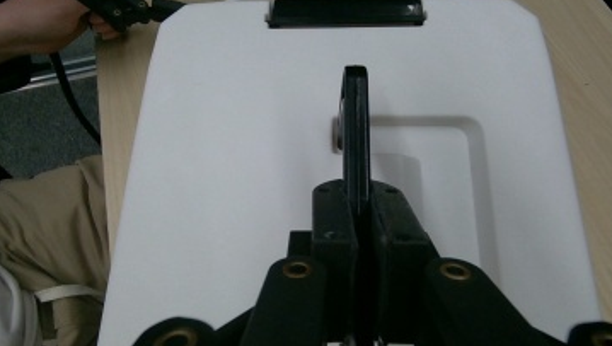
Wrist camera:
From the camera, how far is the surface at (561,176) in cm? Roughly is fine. 14
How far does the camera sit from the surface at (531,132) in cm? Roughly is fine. 15
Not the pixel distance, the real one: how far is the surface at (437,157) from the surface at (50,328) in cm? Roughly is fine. 44
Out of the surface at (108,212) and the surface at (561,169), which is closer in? surface at (561,169)
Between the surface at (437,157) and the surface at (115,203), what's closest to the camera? surface at (437,157)
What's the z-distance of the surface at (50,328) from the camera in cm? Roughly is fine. 40
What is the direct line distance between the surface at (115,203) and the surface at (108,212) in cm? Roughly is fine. 1
